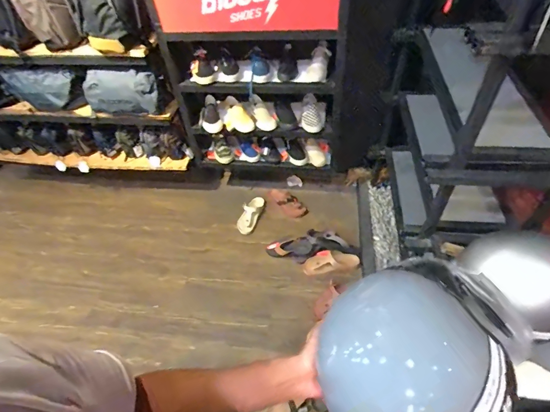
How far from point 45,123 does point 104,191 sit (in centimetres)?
51.6

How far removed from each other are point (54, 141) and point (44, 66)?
0.53 m

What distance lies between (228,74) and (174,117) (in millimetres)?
380

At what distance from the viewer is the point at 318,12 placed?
140.3 cm

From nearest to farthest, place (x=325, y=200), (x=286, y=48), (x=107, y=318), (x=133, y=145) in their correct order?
(x=286, y=48), (x=107, y=318), (x=133, y=145), (x=325, y=200)

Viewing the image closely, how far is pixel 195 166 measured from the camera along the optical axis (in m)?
2.18

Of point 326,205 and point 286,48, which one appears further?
point 326,205

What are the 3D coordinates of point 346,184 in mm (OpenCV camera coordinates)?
(441, -131, 2099)

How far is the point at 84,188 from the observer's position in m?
2.26

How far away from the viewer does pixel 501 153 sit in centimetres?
80.6

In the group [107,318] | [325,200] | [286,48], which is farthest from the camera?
[325,200]

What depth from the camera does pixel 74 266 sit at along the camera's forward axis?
1.99m

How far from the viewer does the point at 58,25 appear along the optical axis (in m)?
1.64

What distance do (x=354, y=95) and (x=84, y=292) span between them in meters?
1.77

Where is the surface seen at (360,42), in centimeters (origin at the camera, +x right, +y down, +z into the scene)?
(36.9, -70.0, 146.2)

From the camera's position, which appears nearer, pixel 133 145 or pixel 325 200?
pixel 133 145

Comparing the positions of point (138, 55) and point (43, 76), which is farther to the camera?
point (43, 76)

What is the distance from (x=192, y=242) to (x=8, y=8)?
1.40m

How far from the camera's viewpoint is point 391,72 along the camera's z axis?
1.62 meters

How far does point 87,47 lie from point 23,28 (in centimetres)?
43.6

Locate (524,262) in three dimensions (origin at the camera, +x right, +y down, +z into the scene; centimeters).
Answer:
(53.5, 12.0, 72.9)

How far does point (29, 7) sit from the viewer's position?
1.55 m

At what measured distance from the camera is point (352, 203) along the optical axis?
2078 millimetres
